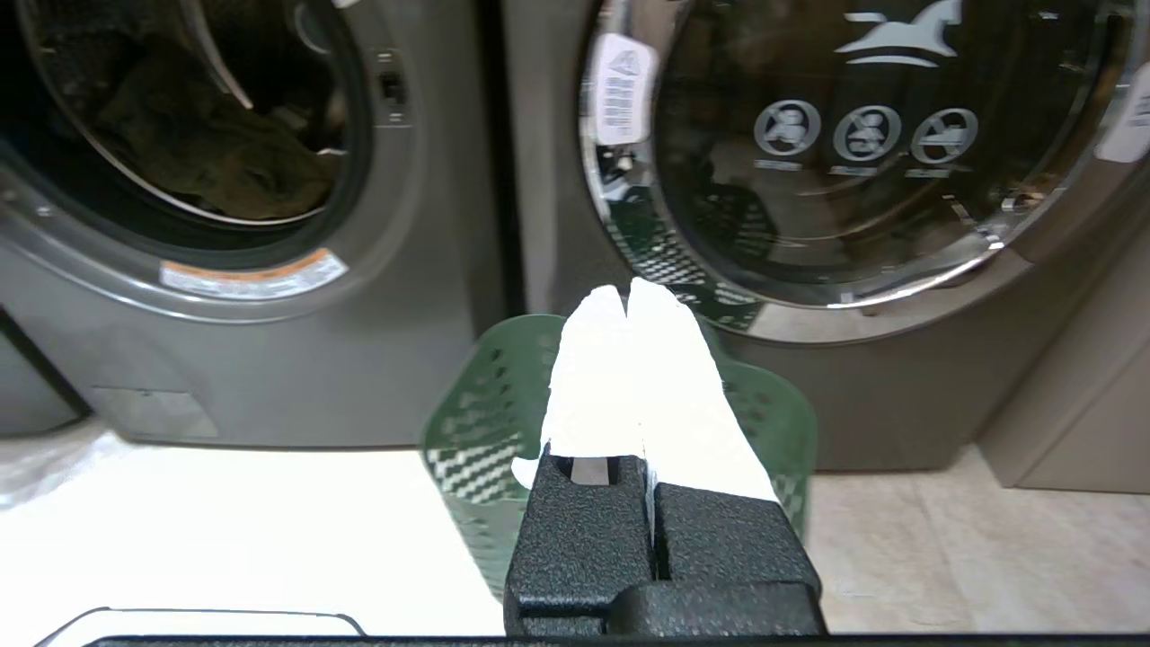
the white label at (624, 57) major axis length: 0.094 m.
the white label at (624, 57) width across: 0.052 m.
